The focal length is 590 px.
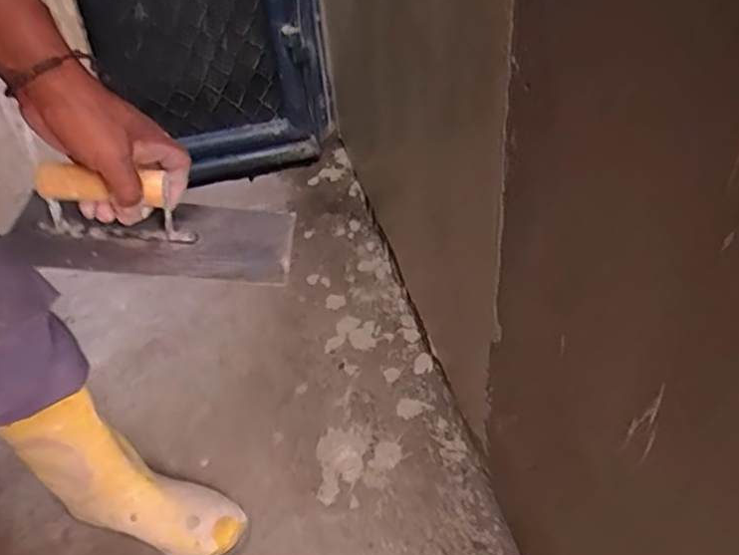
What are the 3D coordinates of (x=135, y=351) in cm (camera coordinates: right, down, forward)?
(-45.5, 14.4, 114.0)

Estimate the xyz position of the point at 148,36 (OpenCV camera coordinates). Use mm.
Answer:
(-520, -568, 1396)

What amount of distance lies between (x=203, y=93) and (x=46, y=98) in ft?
3.741

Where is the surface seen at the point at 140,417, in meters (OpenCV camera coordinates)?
(-0.395, 0.243, 1.010)

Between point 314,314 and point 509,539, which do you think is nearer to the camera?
point 509,539

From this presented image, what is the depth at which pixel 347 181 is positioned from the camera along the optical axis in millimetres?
1445

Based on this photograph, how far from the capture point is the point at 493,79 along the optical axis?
0.543 meters

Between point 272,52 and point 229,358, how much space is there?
31.38 inches

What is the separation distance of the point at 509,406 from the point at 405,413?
316 mm

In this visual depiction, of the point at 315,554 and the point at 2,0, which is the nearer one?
the point at 2,0

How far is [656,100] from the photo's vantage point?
0.382m

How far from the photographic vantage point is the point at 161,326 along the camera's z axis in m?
1.172

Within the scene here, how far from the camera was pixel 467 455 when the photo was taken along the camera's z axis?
88.7 cm

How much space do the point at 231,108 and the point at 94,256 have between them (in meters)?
1.112

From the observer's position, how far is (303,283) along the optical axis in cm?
122.5

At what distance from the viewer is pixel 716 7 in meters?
0.296

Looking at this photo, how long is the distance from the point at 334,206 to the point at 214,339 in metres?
0.470

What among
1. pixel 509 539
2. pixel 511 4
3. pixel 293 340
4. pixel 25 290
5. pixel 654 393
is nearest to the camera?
pixel 654 393

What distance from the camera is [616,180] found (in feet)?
1.476

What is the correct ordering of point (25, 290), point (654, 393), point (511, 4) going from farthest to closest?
1. point (25, 290)
2. point (511, 4)
3. point (654, 393)

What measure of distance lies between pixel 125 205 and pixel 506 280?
0.375 m

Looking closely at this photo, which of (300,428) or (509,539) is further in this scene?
(300,428)

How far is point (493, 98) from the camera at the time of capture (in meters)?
0.550
